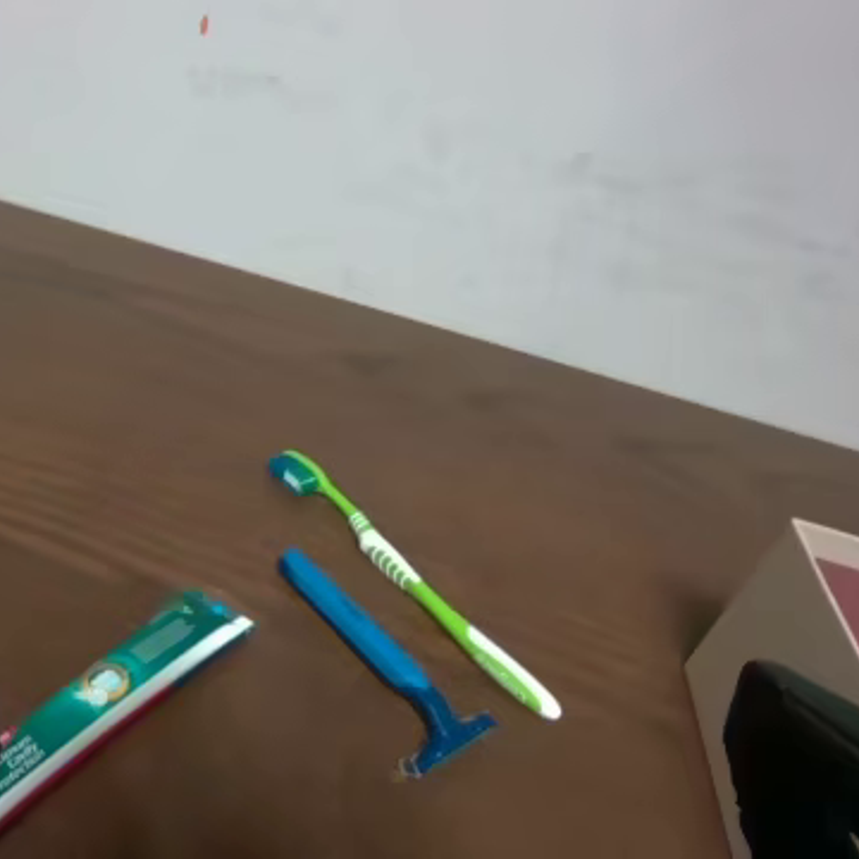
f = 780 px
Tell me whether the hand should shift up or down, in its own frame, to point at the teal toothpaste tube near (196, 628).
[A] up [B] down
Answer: B
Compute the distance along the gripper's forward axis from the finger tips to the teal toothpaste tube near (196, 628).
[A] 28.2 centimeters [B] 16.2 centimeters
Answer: B
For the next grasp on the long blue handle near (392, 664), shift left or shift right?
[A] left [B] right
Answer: B
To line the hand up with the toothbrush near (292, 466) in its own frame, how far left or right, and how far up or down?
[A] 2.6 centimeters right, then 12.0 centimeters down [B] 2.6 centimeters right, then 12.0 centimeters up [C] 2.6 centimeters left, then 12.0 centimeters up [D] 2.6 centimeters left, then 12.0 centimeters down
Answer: D
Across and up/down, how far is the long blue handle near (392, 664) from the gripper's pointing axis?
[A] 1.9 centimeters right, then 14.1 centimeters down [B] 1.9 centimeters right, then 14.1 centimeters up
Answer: A
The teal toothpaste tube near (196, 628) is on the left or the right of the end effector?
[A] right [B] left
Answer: B
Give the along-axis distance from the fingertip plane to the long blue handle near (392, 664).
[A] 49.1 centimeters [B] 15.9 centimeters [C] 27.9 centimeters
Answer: B
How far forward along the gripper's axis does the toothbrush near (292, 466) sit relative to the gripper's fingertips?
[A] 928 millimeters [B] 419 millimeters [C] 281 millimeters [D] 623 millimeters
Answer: C
